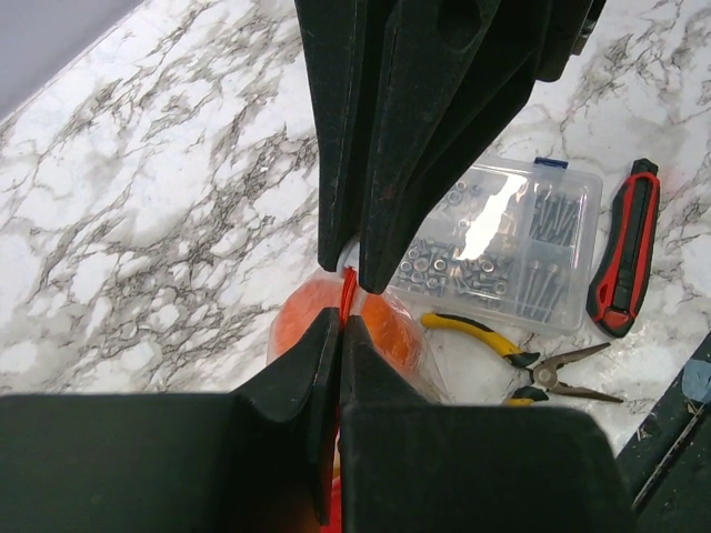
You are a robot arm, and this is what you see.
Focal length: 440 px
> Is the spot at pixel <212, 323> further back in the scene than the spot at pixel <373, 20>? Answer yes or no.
Yes.
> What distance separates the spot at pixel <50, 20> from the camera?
50.4 cm.
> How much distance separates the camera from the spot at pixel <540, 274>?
36.3 cm.
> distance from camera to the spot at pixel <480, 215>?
39.1 cm.
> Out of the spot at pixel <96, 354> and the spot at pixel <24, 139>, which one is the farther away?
The spot at pixel <24, 139>.
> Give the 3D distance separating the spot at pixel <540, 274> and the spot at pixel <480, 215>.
7.3 cm.
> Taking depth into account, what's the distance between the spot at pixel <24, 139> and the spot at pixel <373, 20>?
58.4 cm.
